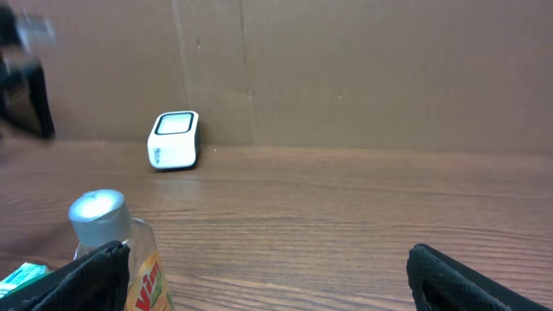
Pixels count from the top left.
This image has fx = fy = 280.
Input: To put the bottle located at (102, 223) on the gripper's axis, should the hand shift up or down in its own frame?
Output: down
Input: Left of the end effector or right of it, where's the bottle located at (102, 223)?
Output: left
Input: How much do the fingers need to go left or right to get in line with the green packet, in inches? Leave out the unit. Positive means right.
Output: -10.4
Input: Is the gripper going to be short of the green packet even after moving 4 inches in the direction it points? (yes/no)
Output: yes
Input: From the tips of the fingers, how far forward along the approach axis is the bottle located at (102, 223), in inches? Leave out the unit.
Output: 2.4
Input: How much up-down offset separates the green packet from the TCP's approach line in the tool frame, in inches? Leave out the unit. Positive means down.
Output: 6.7
